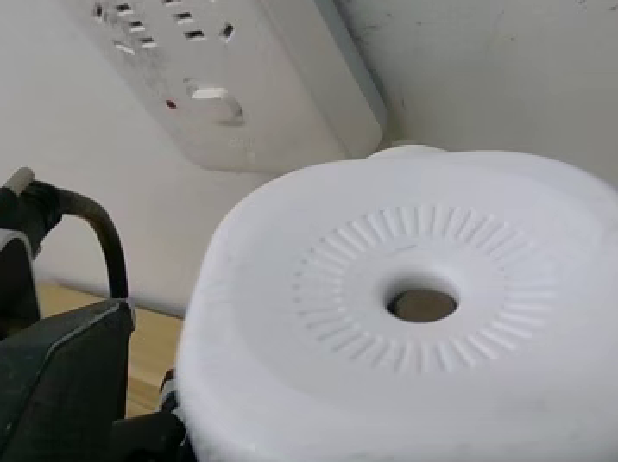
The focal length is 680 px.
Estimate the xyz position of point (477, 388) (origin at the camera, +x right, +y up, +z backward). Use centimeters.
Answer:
(1.6, -1.5, -6.4)

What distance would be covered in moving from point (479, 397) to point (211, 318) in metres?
0.029

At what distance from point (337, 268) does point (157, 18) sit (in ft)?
0.471

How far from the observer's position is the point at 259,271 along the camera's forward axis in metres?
0.079

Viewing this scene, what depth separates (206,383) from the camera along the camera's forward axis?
67 millimetres

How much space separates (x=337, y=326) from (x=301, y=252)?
0.013 m

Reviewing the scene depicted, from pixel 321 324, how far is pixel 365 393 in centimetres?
1.0

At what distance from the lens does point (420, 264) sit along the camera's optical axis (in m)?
0.081

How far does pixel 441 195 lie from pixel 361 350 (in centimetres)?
2.9

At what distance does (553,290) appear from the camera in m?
0.074

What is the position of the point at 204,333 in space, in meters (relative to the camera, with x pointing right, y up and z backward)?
(-0.011, -0.011, -0.072)

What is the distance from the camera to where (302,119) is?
20.5cm

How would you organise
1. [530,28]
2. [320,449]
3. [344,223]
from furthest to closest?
[530,28] → [344,223] → [320,449]

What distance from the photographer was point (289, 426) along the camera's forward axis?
0.203ft

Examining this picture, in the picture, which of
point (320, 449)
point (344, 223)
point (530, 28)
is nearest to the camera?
point (320, 449)

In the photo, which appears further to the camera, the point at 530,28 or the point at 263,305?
the point at 530,28

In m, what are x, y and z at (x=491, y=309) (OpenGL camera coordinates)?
(0.020, -0.009, -0.074)

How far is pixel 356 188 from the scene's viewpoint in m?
0.092

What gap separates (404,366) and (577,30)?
134mm

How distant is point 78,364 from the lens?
81 mm

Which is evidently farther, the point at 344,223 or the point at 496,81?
the point at 496,81

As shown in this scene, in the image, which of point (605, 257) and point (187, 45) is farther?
point (187, 45)

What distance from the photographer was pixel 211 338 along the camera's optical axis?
0.071 m
